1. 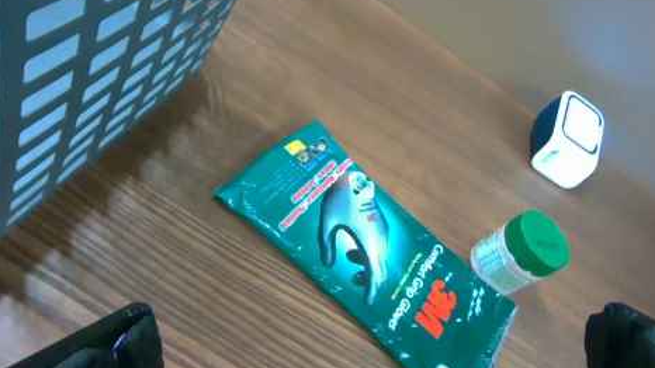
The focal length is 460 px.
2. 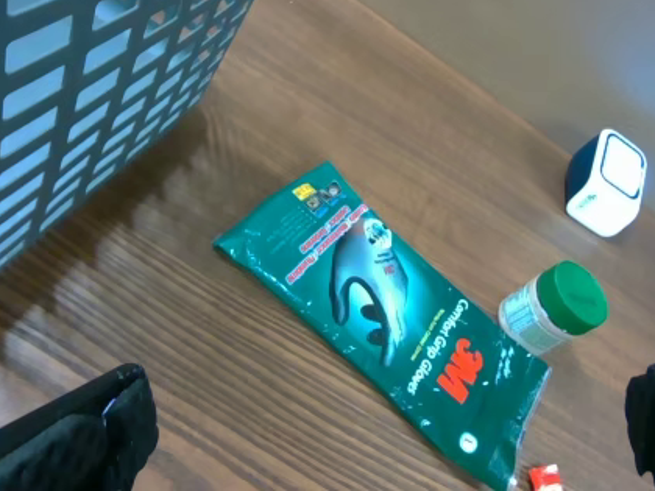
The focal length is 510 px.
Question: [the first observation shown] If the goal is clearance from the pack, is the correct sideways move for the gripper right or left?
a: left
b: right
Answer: a: left

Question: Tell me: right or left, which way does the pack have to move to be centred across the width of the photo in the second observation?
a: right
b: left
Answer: b: left

